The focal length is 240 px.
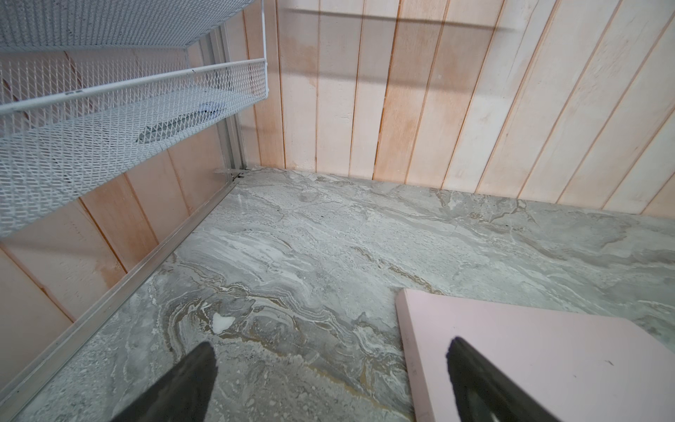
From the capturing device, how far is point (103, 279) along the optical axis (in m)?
0.285

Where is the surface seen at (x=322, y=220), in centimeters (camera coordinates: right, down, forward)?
(-1.2, 0.4, 34.7)

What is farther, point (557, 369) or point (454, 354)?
point (557, 369)

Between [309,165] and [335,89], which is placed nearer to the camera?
[335,89]

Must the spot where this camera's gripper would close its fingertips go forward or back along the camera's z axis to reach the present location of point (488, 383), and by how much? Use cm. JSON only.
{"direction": "back", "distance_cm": 2.4}

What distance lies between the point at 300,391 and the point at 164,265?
7.98 inches

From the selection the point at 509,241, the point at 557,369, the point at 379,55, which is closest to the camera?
the point at 557,369

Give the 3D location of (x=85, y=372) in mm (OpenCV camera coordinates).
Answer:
(-193, 113, 185)

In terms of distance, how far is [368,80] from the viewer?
40.1 cm

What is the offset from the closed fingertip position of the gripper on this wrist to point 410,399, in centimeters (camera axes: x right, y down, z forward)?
(6.2, 7.9, 8.7)

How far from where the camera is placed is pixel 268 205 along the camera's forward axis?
0.368 meters

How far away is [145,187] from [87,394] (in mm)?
233

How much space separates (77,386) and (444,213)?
1.431ft

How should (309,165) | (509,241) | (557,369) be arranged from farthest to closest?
(309,165)
(509,241)
(557,369)

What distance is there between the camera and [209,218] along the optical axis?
33.9 cm

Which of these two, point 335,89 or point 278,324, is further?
point 335,89

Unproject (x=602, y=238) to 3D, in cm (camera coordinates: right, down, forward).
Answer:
(39.5, 2.8, 34.3)

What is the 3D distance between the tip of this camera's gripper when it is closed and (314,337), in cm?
13.1

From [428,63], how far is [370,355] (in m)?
0.401

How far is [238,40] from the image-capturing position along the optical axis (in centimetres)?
39.8

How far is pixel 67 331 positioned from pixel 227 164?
12.87 inches

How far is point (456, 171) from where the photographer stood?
1.481 ft

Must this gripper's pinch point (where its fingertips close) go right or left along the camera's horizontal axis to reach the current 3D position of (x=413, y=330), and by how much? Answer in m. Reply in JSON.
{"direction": "right", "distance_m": 0.071}

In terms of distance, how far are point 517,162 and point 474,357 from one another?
47.1cm

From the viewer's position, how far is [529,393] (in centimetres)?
18.1

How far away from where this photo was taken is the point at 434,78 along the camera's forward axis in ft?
1.260

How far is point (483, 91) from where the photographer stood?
1.254 feet
